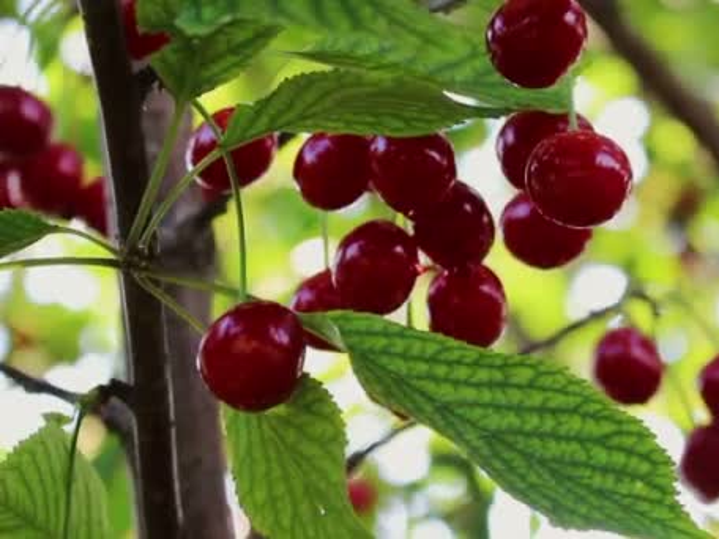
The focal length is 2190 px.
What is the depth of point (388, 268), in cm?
44.2
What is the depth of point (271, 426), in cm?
42.4
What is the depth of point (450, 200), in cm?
44.6
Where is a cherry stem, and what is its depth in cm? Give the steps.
Location: (235, 194)
Edge pixels: (197, 100), (246, 298)
Size in pixels = √((246 − 197)² + (298 − 100)²) = 204 px
Actual size ≈ 3.9 cm
Distance from the camera = focal length × actual size ÷ size in pixels = 2190 × 3.9 ÷ 204 = 41.9 cm
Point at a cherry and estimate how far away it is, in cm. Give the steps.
Location: (253, 355)
Edge pixels: (224, 401), (284, 308)
Size in pixels = √((284 − 224)² + (401 − 308)²) = 111 px
Actual size ≈ 2.0 cm
Distance from the camera = focal length × actual size ÷ size in pixels = 2190 × 2.0 ÷ 111 = 39.5 cm
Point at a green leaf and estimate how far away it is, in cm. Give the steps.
Location: (350, 107)
Edge pixels: (234, 114), (505, 111)
Size in pixels = √((505 − 234)² + (114 − 111)²) = 271 px
Actual size ≈ 4.9 cm
Distance from the camera = focal length × actual size ÷ size in pixels = 2190 × 4.9 ÷ 271 = 39.6 cm
